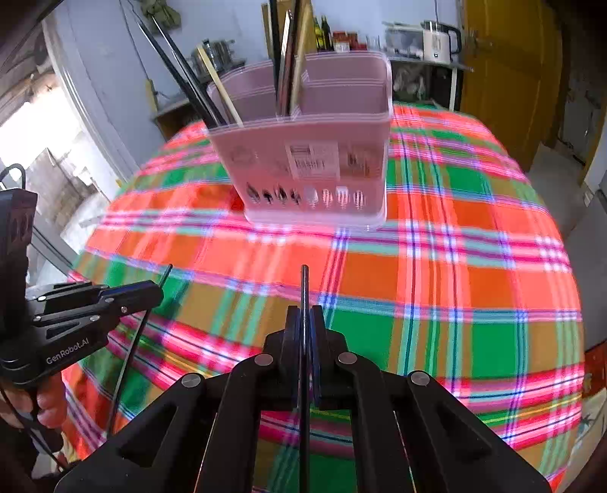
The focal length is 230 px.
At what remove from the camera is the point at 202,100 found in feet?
0.501

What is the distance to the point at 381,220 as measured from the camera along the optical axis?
0.686 ft

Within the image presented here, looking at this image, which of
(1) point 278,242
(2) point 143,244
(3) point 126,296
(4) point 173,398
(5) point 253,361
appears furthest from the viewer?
(2) point 143,244

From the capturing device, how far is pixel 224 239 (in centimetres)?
23.3

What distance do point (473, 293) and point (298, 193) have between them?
173 millimetres

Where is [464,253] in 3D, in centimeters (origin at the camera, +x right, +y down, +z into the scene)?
(14.4, -0.1, 17.0)

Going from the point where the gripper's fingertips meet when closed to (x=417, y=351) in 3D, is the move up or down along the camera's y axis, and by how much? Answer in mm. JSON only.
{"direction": "down", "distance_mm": 32}

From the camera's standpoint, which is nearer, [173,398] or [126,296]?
[173,398]

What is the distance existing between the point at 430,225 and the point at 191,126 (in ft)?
2.091

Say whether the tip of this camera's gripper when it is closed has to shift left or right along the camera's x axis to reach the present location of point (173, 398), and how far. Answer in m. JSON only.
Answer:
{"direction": "left", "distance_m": 0.041}

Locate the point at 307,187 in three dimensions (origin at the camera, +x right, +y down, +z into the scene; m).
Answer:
(0.005, -0.056, 0.193)

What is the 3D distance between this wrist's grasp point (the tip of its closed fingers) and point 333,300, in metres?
0.052

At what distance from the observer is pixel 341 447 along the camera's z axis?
4.43 inches

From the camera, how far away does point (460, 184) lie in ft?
0.699

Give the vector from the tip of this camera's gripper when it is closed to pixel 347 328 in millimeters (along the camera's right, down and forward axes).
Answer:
(32, 17, 33)

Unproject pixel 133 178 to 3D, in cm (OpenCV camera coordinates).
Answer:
(-37.1, -16.8, 39.6)

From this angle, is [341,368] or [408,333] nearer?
[341,368]

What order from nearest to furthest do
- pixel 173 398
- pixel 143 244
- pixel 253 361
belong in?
pixel 173 398 < pixel 253 361 < pixel 143 244

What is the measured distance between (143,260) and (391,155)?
13.22 inches

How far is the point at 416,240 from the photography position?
0.190m

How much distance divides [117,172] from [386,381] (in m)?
1.587

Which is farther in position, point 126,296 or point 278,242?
point 278,242

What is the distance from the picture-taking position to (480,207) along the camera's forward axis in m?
0.191

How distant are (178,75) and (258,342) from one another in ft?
0.740

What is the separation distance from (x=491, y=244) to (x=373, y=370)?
0.621 ft

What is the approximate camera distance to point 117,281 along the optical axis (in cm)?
23.3

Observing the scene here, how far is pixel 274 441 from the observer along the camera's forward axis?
0.400 ft
